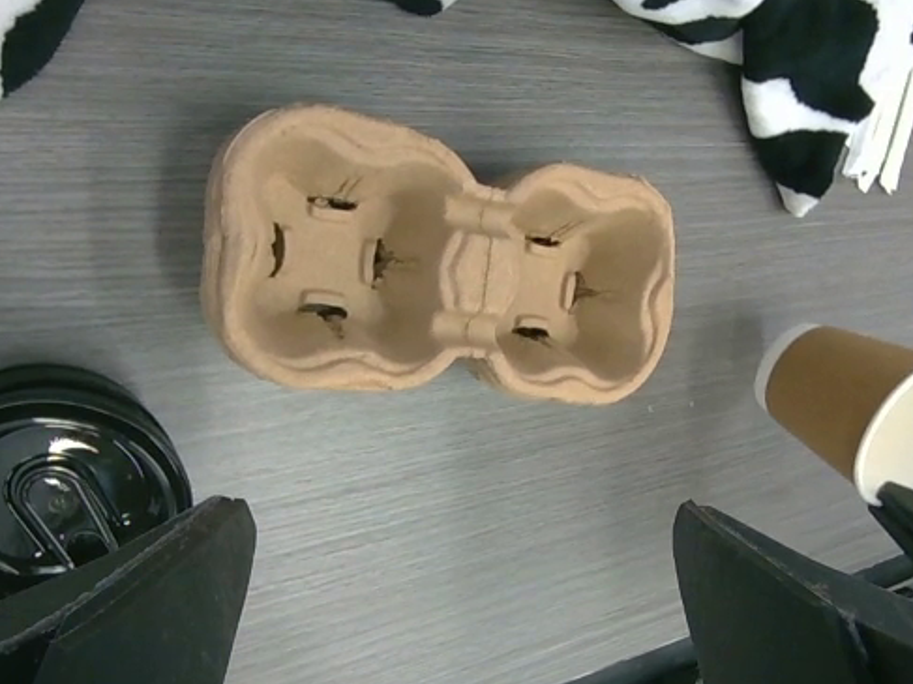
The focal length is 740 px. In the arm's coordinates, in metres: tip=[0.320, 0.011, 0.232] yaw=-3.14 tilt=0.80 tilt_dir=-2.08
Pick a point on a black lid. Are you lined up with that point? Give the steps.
Black lid: pixel (40, 467)
Where the gripper would land if lowered straight down: (249, 377)
Offset right in the image ≈ -0.084 m
Offset up in the image ≈ -0.019 m
Image right, in the arm's axes = (cos(yaw), sin(yaw)) = (cos(-3.14), sin(-3.14)) = (-1.000, -0.002)
Image up, in the arm's axes = (-sin(yaw), cos(yaw)) = (0.002, -1.000)
Move = offset right × image right + offset up × image up = -0.084 × (-1.000, -0.002) + (-0.019) × (0.002, -1.000) = (0.084, 0.019) m
Goal = tip + move = (0.320, 0.011) + (0.084, 0.019) = (0.404, 0.030) m
Distance to move = √(0.084² + 0.019²) = 0.086 m
Lined up (within 0.02 m)? 0.086 ≥ 0.02, so no
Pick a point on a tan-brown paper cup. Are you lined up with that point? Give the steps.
Tan-brown paper cup: pixel (885, 411)
Where the gripper would land if lowered straight down: (249, 377)
Offset right in the image ≈ 0.287 m
Offset up in the image ≈ -0.019 m
Image right, in the arm's axes = (cos(yaw), sin(yaw)) = (cos(-3.14), sin(-3.14)) = (-1.000, -0.002)
Image up, in the arm's axes = (-sin(yaw), cos(yaw)) = (0.002, -1.000)
Move = offset right × image right + offset up × image up = 0.287 × (-1.000, -0.002) + (-0.019) × (0.002, -1.000) = (-0.287, 0.018) m
Goal = tip + move = (0.320, 0.011) + (-0.287, 0.018) = (0.033, 0.029) m
Distance to move = √((-0.287)² + 0.018²) = 0.288 m
Lined up (within 0.02 m)? 0.288 ≥ 0.02, so no
